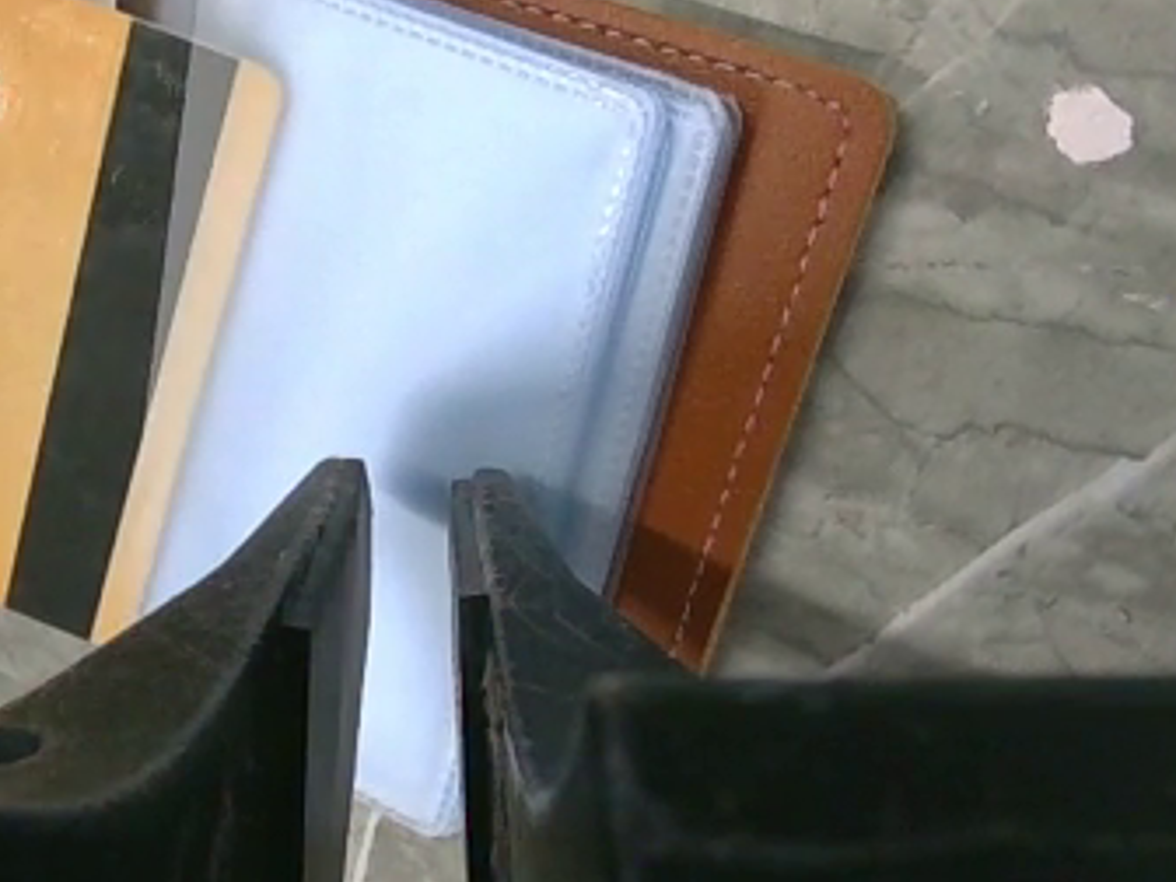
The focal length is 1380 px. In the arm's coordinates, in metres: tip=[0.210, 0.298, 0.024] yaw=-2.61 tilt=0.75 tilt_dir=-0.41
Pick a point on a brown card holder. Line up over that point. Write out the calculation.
Brown card holder: pixel (813, 124)
Spot straight below the gripper: (455, 466)
Offset right in the picture ≈ 0.035 m
Offset up in the picture ≈ 0.040 m
Picture right, in the arm's axes = (cos(yaw), sin(yaw)) = (cos(-2.61), sin(-2.61)) = (-0.862, -0.507)
Picture up, in the arm's axes = (-sin(yaw), cos(yaw)) = (0.507, -0.862)
Move = offset right · picture right + offset up · picture up = 0.035 · (-0.862, -0.507) + 0.040 · (0.507, -0.862) = (-0.010, -0.052) m
New position = tip + move = (0.210, 0.298) + (-0.010, -0.052) = (0.200, 0.246) m
Length of the move = √((-0.010)² + (-0.052)²) = 0.053 m
Lined up before moving (within 0.02 m)? 0.053 ≥ 0.02, so no
